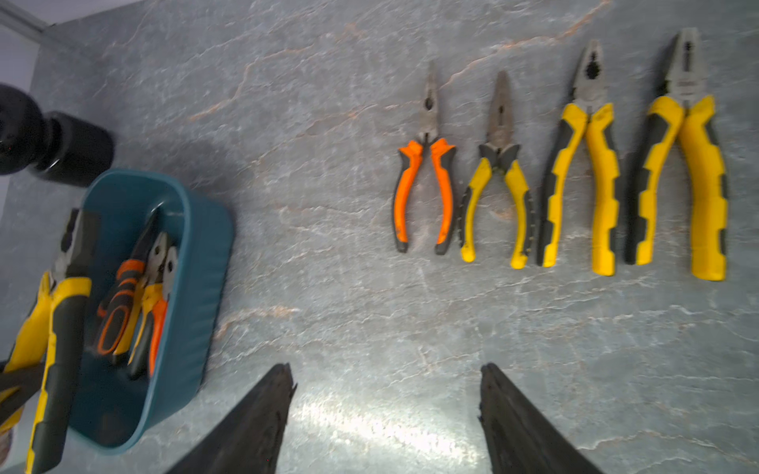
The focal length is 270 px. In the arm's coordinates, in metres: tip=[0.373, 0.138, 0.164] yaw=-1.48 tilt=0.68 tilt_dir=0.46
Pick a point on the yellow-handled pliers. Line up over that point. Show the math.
Yellow-handled pliers: pixel (589, 112)
Where the gripper would land: (429, 319)
Error right in the picture: about 0.131 m
Error up in the picture: about 0.157 m
Picture right, in the arm's axes = (cos(yaw), sin(yaw)) = (cos(-1.48), sin(-1.48)) = (0.091, -0.996)
Picture up, in the arm's axes = (-sin(yaw), cos(yaw)) = (0.996, 0.091)
Move = error right * picture right + error up * picture up = 0.131 * (0.091, -0.996) + 0.157 * (0.996, 0.091) = (0.168, -0.116) m
Target = tip + move = (0.373, 0.138) + (0.168, -0.116) = (0.541, 0.022) m
Distance to move = sqrt(0.168^2 + (-0.116)^2) = 0.204 m
Lined up before moving (within 0.02 m)? 0.204 >= 0.02, so no
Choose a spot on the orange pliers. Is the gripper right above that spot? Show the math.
Orange pliers: pixel (441, 150)
Where the gripper would land: (429, 319)
Error right in the picture: about 0.016 m
Error up in the picture: about 0.138 m
Picture right, in the arm's axes = (cos(yaw), sin(yaw)) = (cos(-1.48), sin(-1.48)) = (0.091, -0.996)
Picture up, in the arm's axes = (-sin(yaw), cos(yaw)) = (0.996, 0.091)
Move = error right * picture right + error up * picture up = 0.016 * (0.091, -0.996) + 0.138 * (0.996, 0.091) = (0.139, -0.003) m
Target = tip + move = (0.373, 0.138) + (0.139, -0.003) = (0.512, 0.135) m
Distance to move = sqrt(0.139^2 + (-0.003)^2) = 0.139 m
Lined up (within 0.02 m)? 0.139 >= 0.02, so no
